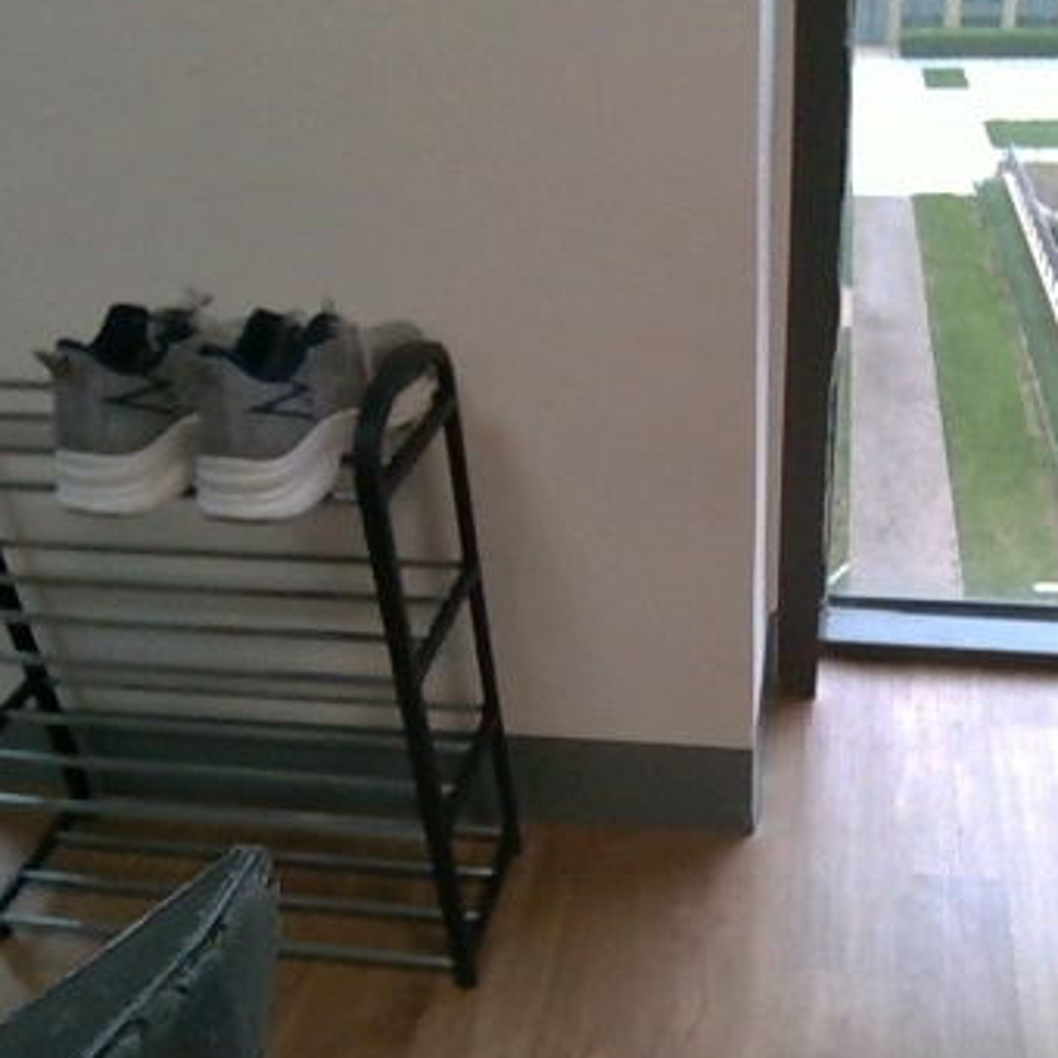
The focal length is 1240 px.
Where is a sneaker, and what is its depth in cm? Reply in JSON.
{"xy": [126, 390], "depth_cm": 79.5}
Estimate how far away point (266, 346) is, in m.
0.814
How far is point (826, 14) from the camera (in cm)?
101.2
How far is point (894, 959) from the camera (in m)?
1.109
